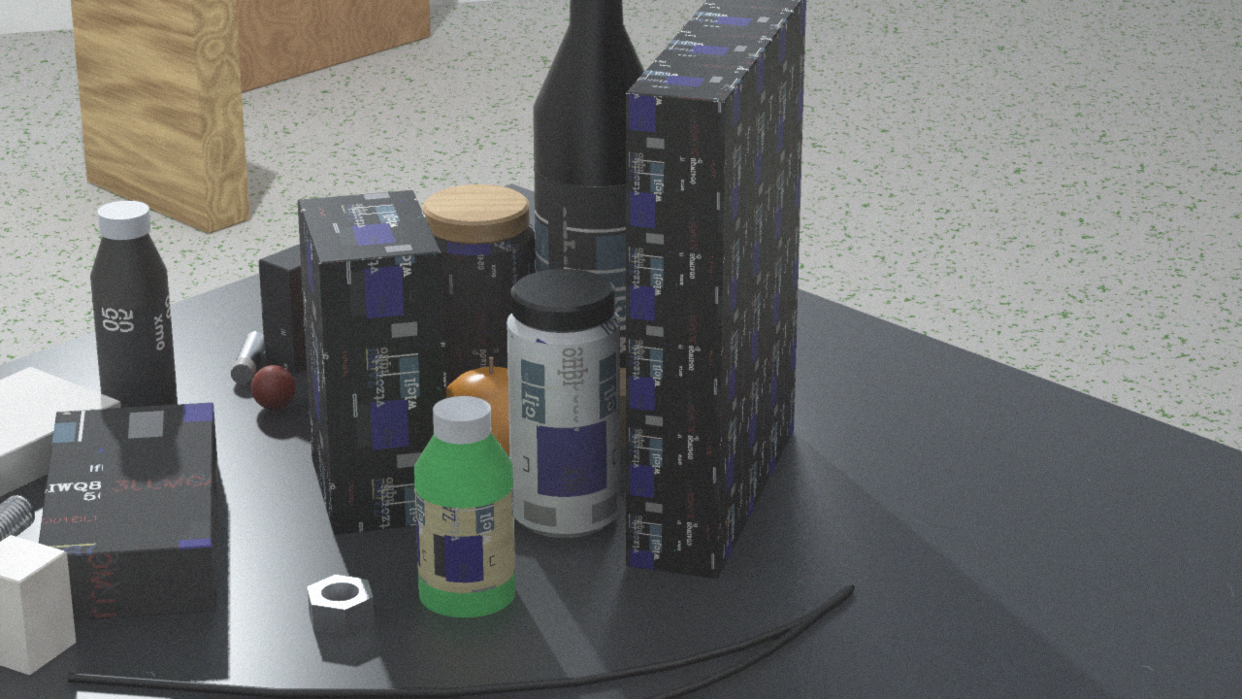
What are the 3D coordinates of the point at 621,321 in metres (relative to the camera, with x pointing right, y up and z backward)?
(0.000, 0.017, -1.592)

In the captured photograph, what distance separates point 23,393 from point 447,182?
8.508 ft

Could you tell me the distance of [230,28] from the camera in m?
3.88

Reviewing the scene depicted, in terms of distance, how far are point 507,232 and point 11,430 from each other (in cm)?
31.4

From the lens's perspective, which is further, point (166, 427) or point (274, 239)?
point (274, 239)

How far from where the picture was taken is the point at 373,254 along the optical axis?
1.42 meters

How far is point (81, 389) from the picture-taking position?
159.0 centimetres

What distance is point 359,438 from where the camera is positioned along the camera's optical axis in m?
1.46

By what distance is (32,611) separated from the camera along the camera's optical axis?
1333 millimetres

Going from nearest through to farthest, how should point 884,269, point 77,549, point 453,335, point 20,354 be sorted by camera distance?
1. point 77,549
2. point 453,335
3. point 20,354
4. point 884,269

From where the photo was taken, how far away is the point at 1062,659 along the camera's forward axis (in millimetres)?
1355

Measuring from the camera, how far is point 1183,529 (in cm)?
148.2

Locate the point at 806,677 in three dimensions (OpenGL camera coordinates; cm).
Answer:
(9.4, -16.6, -134.0)

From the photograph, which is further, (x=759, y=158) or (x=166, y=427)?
(x=166, y=427)

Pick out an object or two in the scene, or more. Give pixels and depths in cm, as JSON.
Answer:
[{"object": "box", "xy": [371, 351], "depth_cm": 143.6}, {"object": "jar", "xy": [565, 402], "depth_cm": 143.2}]

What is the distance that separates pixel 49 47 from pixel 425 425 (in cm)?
349.6

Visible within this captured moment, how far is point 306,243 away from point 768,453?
0.958ft

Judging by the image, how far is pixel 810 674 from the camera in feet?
4.41
